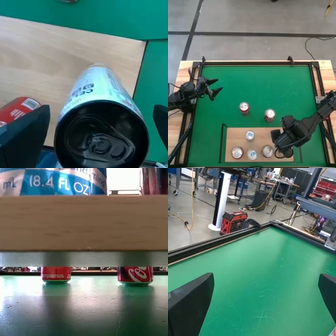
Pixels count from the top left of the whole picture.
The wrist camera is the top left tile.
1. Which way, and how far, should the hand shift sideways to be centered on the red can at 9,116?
Left: 101mm.
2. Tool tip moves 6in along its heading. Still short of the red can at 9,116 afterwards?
Nope.
